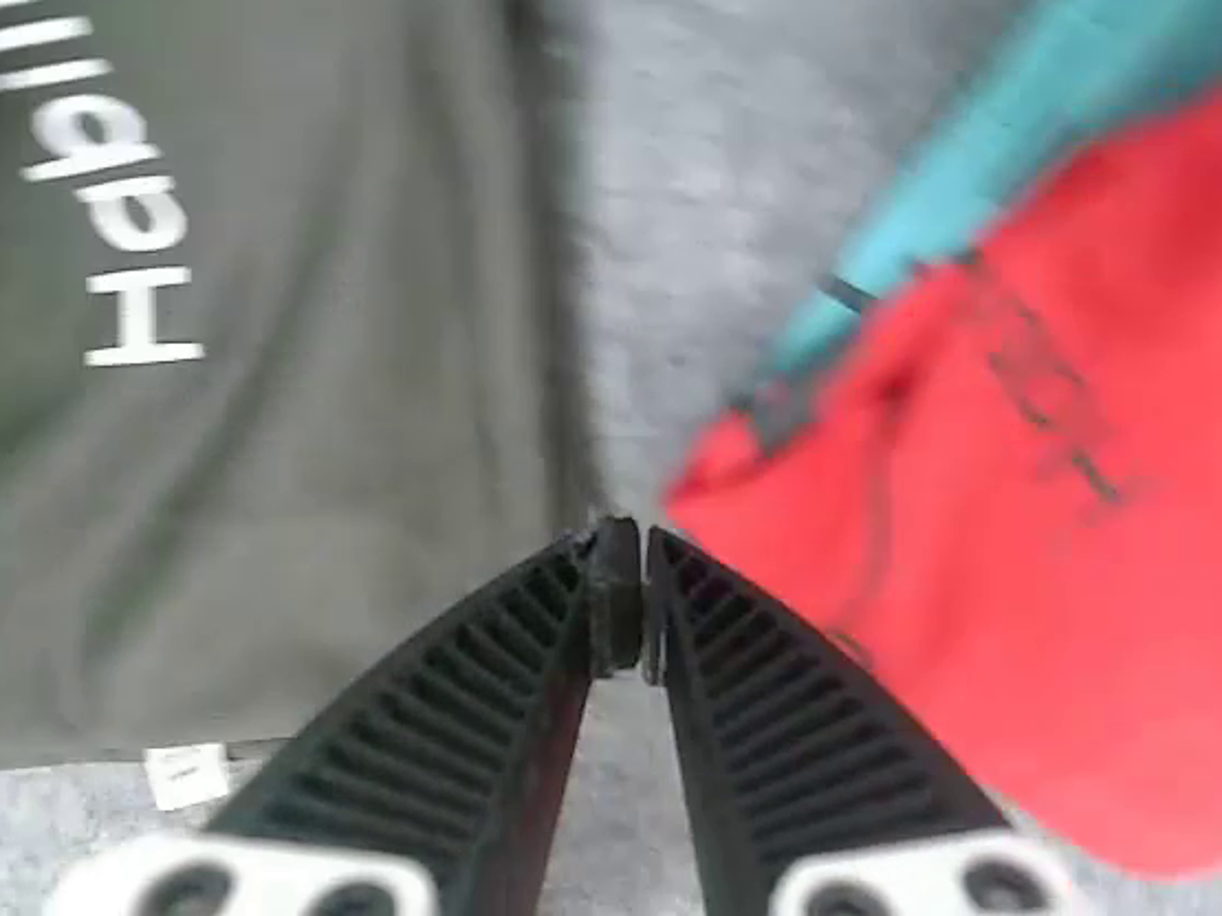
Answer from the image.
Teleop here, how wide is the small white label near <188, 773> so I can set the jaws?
2.0 cm
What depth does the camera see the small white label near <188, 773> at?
About 25.5 cm from the camera.
